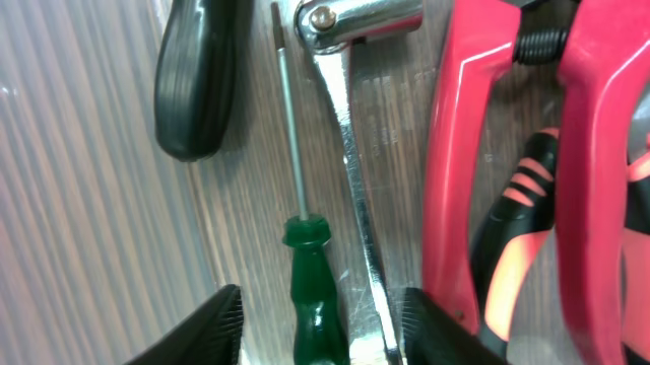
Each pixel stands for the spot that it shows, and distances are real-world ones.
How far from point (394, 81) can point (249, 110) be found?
5.0cm

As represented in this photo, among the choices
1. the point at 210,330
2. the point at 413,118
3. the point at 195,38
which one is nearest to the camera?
the point at 210,330

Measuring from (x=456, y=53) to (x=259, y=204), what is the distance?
0.263ft

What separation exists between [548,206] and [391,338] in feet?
0.22

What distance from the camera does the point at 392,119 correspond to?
0.11 m

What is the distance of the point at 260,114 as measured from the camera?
0.378 ft

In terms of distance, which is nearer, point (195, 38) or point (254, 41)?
point (195, 38)

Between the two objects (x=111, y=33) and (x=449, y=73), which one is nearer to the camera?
(x=449, y=73)

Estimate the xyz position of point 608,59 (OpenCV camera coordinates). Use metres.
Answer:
(0.063, -0.027, 0.072)

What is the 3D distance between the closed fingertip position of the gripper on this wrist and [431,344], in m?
0.03

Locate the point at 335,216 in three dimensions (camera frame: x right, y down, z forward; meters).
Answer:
(0.005, 0.013, 0.119)

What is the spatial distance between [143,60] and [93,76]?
2.0cm

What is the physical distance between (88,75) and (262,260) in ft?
0.30

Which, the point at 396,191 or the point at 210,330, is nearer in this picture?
the point at 210,330

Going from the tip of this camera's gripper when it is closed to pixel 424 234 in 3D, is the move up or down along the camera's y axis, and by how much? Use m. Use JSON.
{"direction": "up", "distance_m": 0.021}

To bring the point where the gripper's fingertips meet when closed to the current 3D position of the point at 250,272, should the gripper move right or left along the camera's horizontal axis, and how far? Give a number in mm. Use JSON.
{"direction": "left", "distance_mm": 27}

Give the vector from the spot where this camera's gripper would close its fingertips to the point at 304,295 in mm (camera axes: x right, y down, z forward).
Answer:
(-6, 2, 12)

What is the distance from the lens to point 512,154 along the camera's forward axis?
0.360 ft

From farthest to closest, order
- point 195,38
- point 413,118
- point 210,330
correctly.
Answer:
point 413,118, point 195,38, point 210,330

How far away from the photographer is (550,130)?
0.318 feet

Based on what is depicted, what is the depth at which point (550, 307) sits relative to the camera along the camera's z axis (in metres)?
0.12

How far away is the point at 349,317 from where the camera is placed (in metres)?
0.13

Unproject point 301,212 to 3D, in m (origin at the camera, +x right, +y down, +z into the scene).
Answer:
(-0.007, 0.011, 0.119)

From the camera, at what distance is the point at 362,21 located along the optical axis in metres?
0.09

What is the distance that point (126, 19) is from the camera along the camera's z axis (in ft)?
0.37

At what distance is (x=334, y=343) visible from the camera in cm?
10.9

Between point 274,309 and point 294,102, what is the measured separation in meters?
0.08
